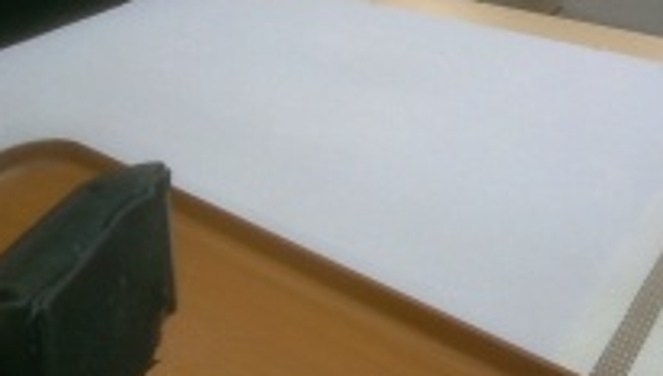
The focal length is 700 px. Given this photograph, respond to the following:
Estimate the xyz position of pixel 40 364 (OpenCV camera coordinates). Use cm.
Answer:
(-2.7, 1.6, 6.6)

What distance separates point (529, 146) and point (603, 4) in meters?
1.45

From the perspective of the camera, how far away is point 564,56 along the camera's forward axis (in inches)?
18.37

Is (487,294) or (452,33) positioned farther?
(452,33)

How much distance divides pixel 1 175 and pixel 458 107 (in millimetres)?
260

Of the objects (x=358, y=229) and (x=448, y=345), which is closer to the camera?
(x=448, y=345)

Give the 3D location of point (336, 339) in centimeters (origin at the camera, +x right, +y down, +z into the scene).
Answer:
(0.2, 5.9, 27.7)

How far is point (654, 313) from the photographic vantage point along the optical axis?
274 millimetres

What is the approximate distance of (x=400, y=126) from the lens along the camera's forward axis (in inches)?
15.96

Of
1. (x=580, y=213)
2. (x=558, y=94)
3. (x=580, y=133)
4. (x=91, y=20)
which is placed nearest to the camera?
(x=580, y=213)

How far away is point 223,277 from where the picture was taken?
0.31 metres

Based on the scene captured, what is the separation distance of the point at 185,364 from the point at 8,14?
43.6cm

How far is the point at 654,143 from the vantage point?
37.5 cm

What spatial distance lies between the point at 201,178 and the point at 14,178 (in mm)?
101

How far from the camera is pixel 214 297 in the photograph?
0.985 ft

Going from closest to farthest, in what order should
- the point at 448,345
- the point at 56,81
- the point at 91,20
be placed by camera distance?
1. the point at 448,345
2. the point at 56,81
3. the point at 91,20

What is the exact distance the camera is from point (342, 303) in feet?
0.95

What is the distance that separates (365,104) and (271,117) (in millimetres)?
58

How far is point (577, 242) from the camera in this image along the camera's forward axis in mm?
315

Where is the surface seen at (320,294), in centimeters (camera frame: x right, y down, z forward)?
(-0.4, 4.4, 29.6)

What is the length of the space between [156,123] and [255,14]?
0.17m

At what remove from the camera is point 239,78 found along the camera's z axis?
468 millimetres

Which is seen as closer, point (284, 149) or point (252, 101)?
point (284, 149)
